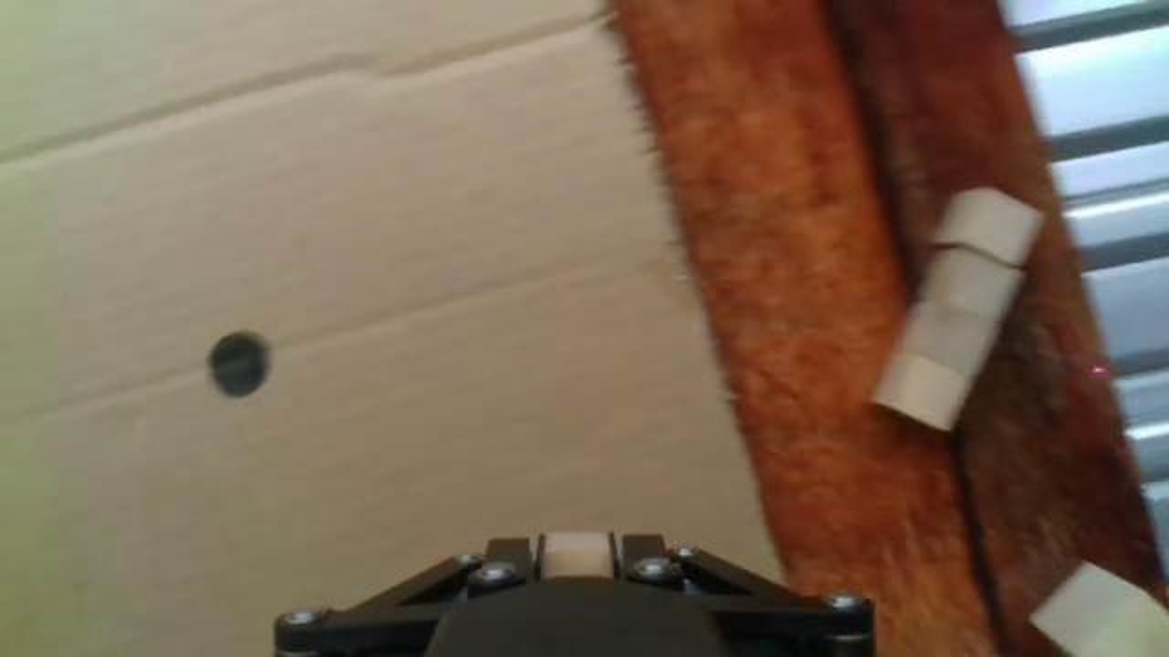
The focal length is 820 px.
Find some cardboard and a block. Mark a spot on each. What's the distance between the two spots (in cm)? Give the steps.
Cardboard: pixel (404, 219), depth ≈ 28.1 cm
Block: pixel (992, 225), depth ≈ 26.9 cm
Difference in the image plane ≈ 19.4 cm
Depth difference = 28.1 - 26.9 = 1.2 cm
Distance = √(difference in the image plane² + depth difference²) = √(19.4² + 1.2²) = 19.4 cm
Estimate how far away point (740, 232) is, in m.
0.290
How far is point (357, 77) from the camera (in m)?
0.281
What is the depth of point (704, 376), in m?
0.285
